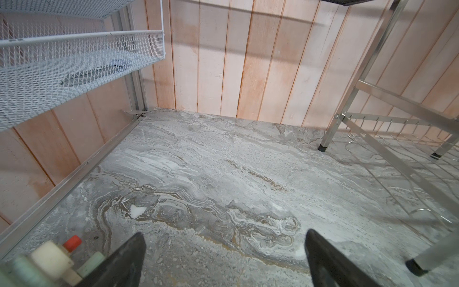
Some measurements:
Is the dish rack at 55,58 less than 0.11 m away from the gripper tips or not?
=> Nope
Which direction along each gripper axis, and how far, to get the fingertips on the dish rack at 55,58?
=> Left: 0.156 m, up: 0.091 m, forward: 0.109 m
